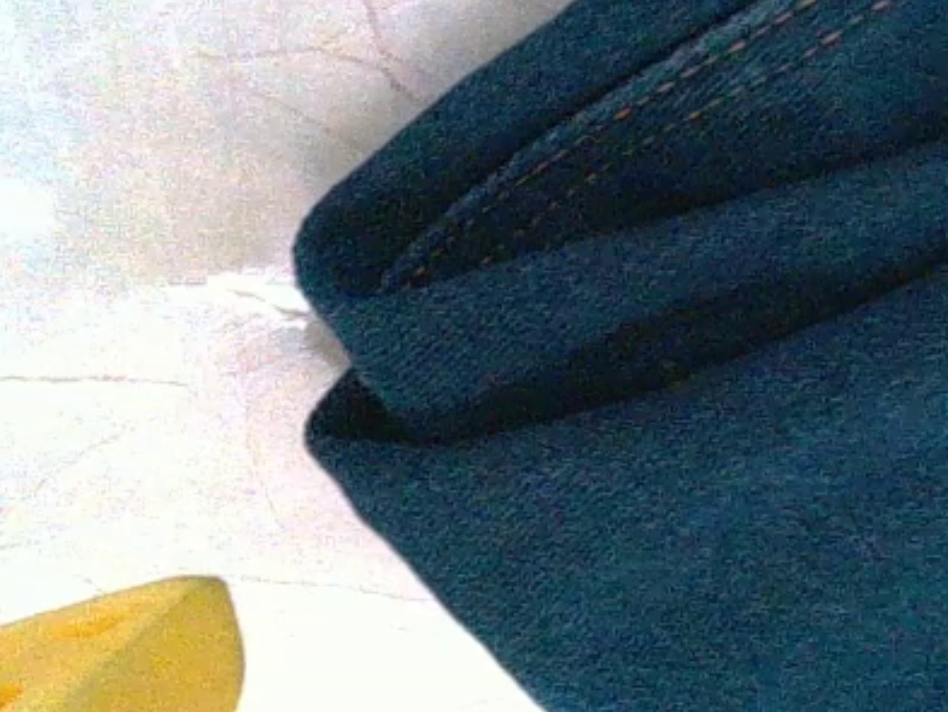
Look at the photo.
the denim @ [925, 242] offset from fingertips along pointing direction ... 0.036m
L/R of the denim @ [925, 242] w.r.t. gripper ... right
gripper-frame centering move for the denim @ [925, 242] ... right by 0.036m, then up by 0.025m
